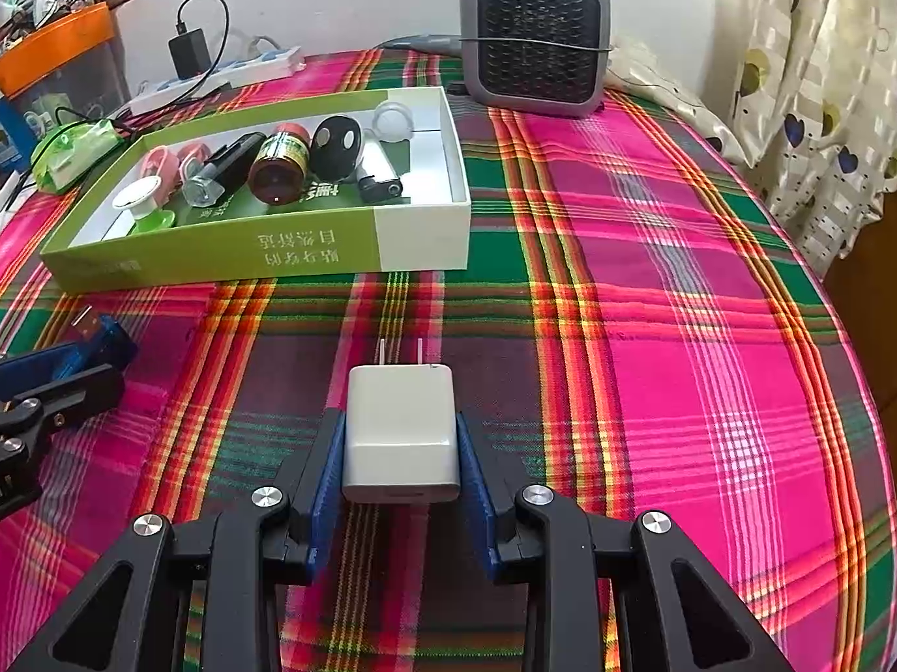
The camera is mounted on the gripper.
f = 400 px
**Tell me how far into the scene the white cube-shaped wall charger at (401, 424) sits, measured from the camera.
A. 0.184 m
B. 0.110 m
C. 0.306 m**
B.

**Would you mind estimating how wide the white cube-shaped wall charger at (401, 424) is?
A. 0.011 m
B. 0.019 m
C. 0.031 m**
C.

